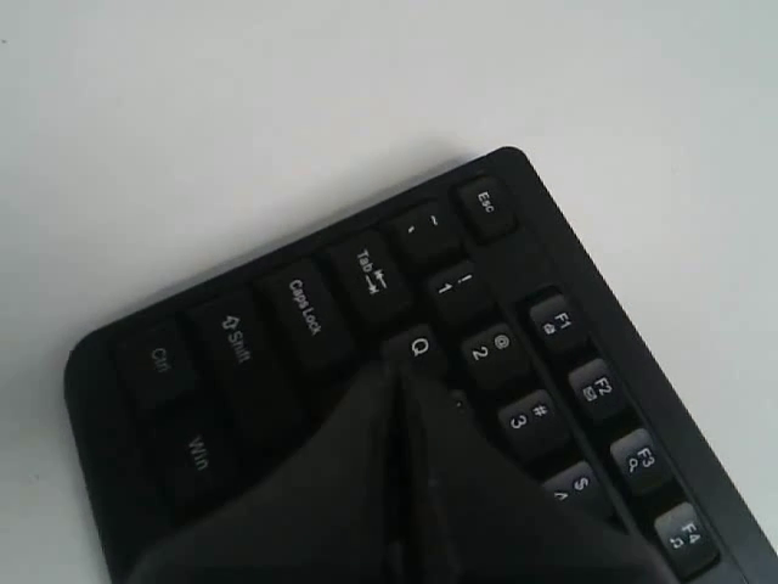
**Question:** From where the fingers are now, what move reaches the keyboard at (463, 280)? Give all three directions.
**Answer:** 1.9 cm right, 1.5 cm up, 4.7 cm forward

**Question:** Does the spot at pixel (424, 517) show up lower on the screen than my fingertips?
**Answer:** yes

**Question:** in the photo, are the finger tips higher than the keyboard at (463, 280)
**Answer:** no

